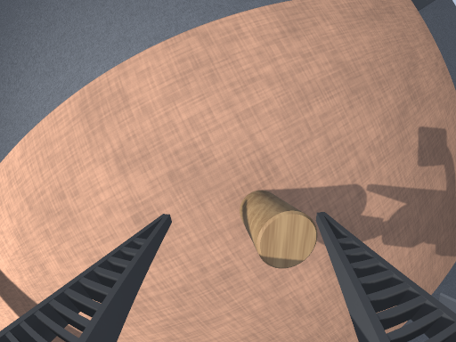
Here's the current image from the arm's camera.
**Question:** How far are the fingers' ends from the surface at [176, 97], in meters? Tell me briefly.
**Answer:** Estimated at 0.111 meters.

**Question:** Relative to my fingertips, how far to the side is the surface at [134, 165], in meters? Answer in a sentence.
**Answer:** It comes to 0.091 meters left.

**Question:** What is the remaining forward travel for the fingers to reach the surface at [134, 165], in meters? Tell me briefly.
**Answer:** The surface at [134, 165]: 0.049 meters.

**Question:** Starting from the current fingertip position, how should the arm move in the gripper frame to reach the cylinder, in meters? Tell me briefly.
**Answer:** Looks like 0.019 meters right, 0.002 meters down and 0.006 meters back.

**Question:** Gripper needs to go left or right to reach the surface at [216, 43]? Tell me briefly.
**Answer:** Left, I think.

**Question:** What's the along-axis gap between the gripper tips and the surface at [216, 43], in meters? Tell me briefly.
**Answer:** 0.094 meters or so.

